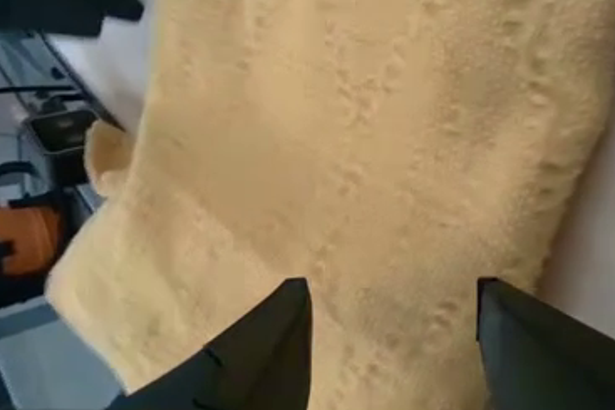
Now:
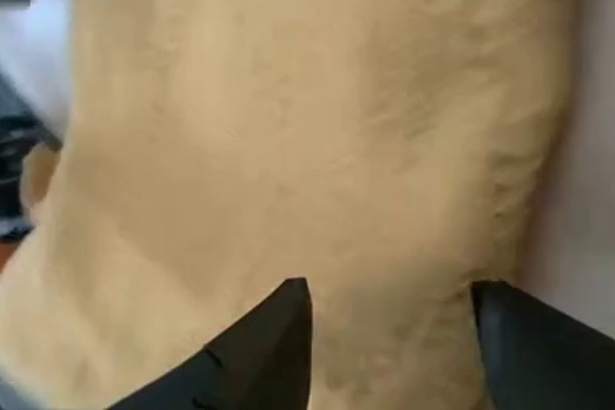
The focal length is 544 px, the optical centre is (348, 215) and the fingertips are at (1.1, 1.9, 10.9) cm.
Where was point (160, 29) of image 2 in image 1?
[245, 28]
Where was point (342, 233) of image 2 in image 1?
[402, 219]
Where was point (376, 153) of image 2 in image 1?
[441, 153]
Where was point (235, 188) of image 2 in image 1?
[303, 174]
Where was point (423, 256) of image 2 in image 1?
[478, 241]
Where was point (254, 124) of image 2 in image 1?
[326, 121]
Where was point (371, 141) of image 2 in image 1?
[438, 143]
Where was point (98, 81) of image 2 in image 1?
[176, 68]
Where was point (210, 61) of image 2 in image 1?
[288, 62]
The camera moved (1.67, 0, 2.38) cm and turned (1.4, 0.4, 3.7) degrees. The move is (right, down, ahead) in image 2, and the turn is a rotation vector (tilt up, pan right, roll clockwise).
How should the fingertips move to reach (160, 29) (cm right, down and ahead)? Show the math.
Same point in image 1: (245, 28)
Lens distortion: small
Without the rotation = (245, 28) rotated by (-1.4, -0.4, -3.7) degrees = (231, 50)
Parallax in x = 231 - 160 = 71 px
Pixels from centre = 231 - 348 = -117 px
Depth = (focal length × move right - pixels from centre × move ahead) / parallax = (544 × 1.67 - (-117) × 2.38) / 71 = (908.48 - (-278.46)) / 71 = 1186.94 / 71 = 16.7 cm
Right of the camera = (x - centre x) × depth / focal length = (160 - 348) × 16.7 / 544 = -5.8 cm
Down from the camera = (y - centre y) × depth / focal length = (29 - 215) × 16.7 / 544 = -5.7 cm
From the fingertips = (right, down, depth) - fingertips = (-5.8, -5.7, 16.7) - (1.1, 1.9, 10.9) = (-6.9, -7.6, 5.8) cm
Between the fingers? no
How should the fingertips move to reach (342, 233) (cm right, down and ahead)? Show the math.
Same point in image 1: (402, 219)
Lens distortion: small
Without the rotation = (402, 219) rotated by (-1.4, -0.4, -3.7) degrees = (399, 229)
Parallax in x = 399 - 342 = 57 px
Pixels from centre = 399 - 348 = 51 px
Depth = (focal length × move right - pixels from centre × move ahead) / parallax = (544 × 1.67 - 51 × 2.38) / 57 = (908.48 - 121.38) / 57 = 787.1 / 57 = 13.8 cm
Right of the camera = (x - centre x) × depth / focal length = (342 - 348) × 13.8 / 544 = -0.2 cm
Down from the camera = (y - centre y) × depth / focal length = (233 - 215) × 13.8 / 544 = 0.5 cm
From the fingertips = (right, down, depth) - fingertips = (-0.2, 0.5, 13.8) - (1.1, 1.9, 10.9) = (-1.3, -1.4, 2.9) cm
Between the fingers? no
